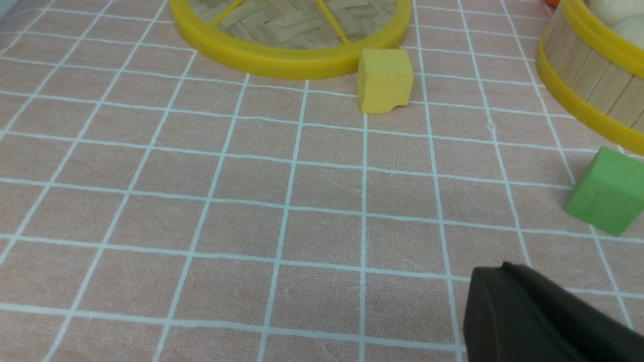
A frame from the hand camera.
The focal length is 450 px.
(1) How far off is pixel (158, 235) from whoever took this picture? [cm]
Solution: 26.4cm.
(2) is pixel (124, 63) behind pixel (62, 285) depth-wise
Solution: Yes.
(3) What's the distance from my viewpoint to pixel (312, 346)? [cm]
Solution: 22.8cm.
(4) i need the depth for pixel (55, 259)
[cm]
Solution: 24.9cm.
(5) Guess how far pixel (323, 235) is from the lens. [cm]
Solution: 27.4cm.
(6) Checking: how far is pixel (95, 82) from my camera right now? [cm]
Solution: 35.2cm.
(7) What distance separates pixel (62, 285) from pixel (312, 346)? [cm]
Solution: 13.4cm.
